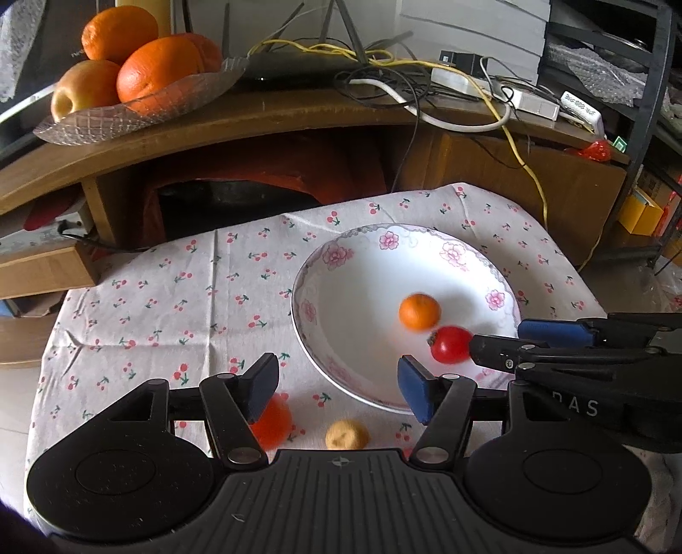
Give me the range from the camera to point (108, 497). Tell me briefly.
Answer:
Roughly 3.8 centimeters from the viewpoint.
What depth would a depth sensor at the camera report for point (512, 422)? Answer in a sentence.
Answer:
The depth is 6.7 centimeters.
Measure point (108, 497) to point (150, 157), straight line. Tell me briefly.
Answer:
About 30.3 centimeters apart.
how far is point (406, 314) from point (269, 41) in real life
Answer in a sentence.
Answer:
My estimate is 48.4 centimeters.
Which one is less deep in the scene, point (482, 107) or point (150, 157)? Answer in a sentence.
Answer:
It's point (150, 157).
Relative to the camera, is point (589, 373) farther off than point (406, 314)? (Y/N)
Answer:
N.
